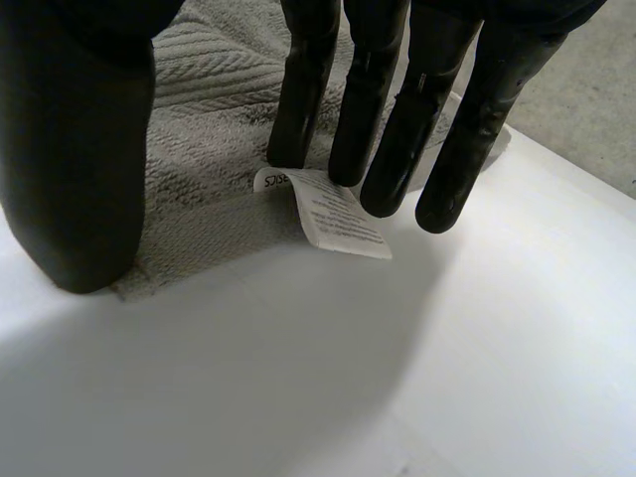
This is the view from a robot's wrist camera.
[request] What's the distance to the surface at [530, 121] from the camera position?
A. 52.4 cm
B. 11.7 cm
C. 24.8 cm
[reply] A
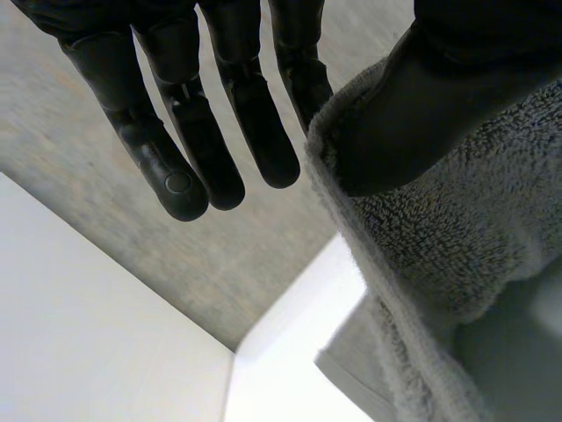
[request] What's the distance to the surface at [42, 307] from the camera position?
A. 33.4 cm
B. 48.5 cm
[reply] B
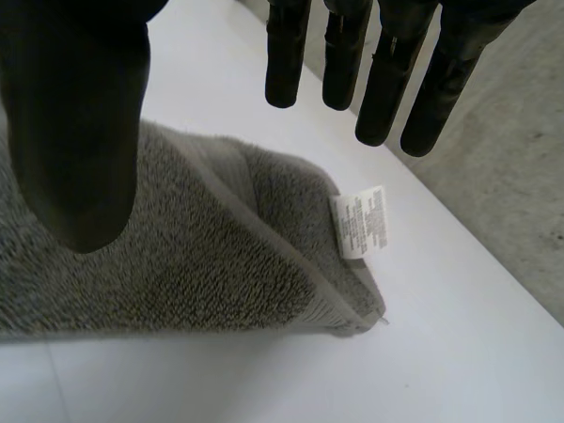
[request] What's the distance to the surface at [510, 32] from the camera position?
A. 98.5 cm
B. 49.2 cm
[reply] B
